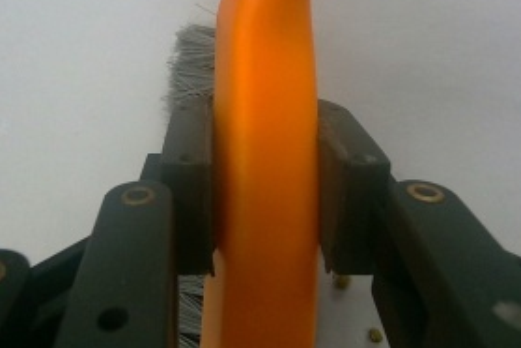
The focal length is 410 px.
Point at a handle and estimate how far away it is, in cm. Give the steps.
Position in the image: (266, 100)
Opposite edges: (213, 134), (316, 138)
Size in the image = sqrt((316 - 213)^2 + (138 - 134)^2) = 103 px
Physical size: about 2.2 cm
Distance from the camera = focal length * physical size / size in the image = 410 * 2.2 / 103 = 8.8 cm
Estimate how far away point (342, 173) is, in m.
0.07
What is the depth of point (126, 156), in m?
0.16
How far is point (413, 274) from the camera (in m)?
0.06
